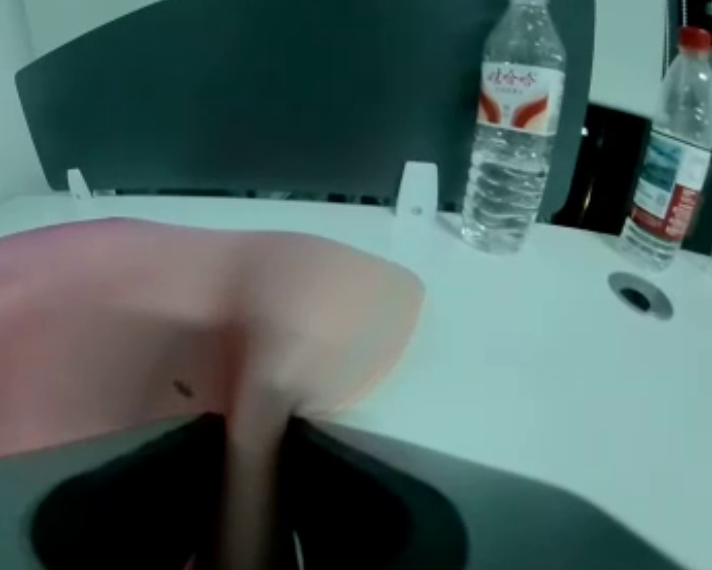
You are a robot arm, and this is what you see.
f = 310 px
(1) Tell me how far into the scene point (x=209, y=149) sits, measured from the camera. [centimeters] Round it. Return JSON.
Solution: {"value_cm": 33}
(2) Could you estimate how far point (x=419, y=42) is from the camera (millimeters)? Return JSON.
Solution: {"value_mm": 244}
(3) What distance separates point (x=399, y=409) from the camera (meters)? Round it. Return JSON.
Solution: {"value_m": 0.17}
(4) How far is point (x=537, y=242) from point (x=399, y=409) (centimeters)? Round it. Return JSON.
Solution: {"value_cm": 24}
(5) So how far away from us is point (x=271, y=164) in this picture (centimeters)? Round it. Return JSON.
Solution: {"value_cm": 33}
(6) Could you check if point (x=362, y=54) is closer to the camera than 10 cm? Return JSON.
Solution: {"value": false}
